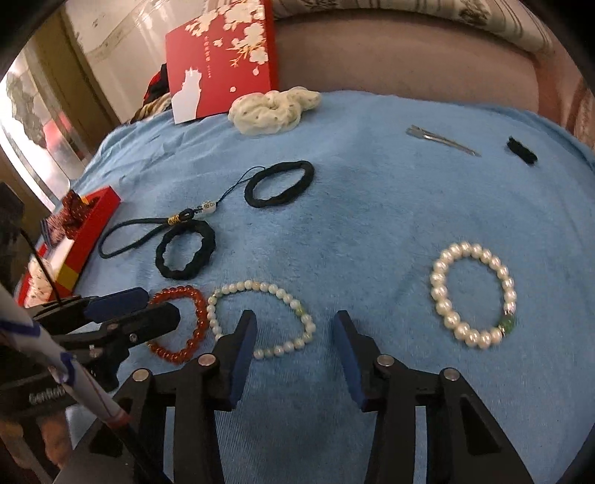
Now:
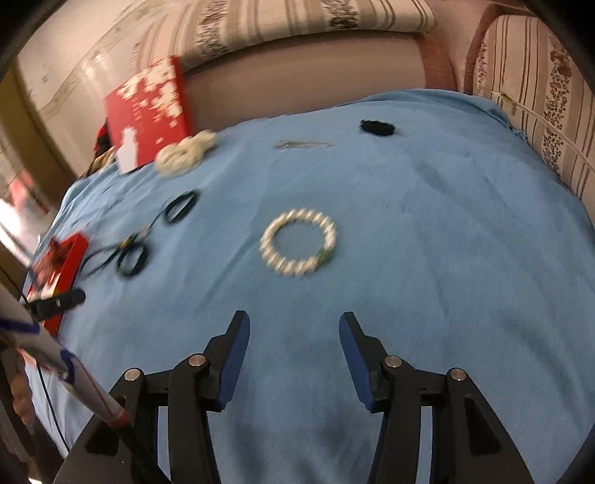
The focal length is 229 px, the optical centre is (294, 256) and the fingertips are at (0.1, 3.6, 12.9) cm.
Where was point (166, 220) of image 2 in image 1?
[251, 197]
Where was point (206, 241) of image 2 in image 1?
[335, 253]
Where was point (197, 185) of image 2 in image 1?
[301, 156]
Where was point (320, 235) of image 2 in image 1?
[499, 288]
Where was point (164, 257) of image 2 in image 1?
[252, 259]
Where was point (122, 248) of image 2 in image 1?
[171, 225]
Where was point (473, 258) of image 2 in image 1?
out of view
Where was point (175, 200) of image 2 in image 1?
[267, 170]
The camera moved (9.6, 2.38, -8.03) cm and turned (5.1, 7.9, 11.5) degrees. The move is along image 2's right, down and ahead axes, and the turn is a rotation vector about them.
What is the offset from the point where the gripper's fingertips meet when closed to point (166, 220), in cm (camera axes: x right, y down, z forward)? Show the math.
In image 1: (251, 197)
Lens distortion: too large to triangulate
Depth by eye ~ 25.7 cm
Right of the camera ~ -16.2 cm
Down from the camera ~ -4.7 cm
Offset = (right, down, depth) - fingertips = (-16.2, -4.7, 25.7) - (0.1, 3.6, 12.9) = (-16.3, -8.3, 12.8) cm
Would closing now pinch that exact spot? no
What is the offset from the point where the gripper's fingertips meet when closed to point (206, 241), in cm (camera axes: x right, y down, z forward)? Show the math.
In image 1: (335, 253)
Lens distortion: small
Corrected for the turn = (335, 253) rotated by (-5.1, -7.9, -11.5) degrees = (304, 268)
Shift in x = 304 - 206 = 98 px
Pixels from centre = 304 - 294 = 10 px
Depth = (focal length * move right - pixels from centre * move ahead) / shift = (229 * 9.6 - 10 * (-8.03)) / 98 = (2198.4 - (-80.3)) / 98 = 2278.7 / 98 = 23.3 cm
Right of the camera ~ -9.4 cm
Down from the camera ~ -1.6 cm
Offset = (right, down, depth) - fingertips = (-9.4, -1.6, 23.3) - (0.1, 3.6, 12.9) = (-9.5, -5.2, 10.4) cm
Would closing now pinch that exact spot? no
